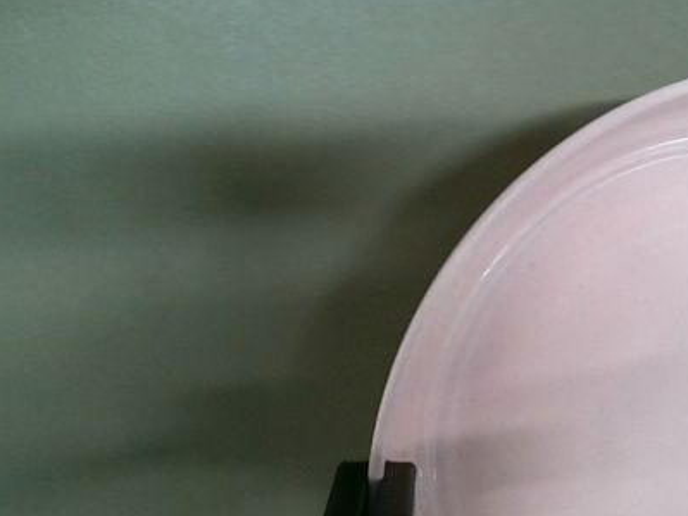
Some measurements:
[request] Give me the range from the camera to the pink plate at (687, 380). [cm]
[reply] 16.8 centimetres
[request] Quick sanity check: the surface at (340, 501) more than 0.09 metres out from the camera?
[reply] yes
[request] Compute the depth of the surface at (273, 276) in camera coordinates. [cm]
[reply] 20.0 centimetres
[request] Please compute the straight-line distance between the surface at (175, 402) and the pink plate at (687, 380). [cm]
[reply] 14.7 centimetres
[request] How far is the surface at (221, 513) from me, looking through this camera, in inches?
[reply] 8.6 inches
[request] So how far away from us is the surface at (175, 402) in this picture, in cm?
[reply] 20.8 centimetres
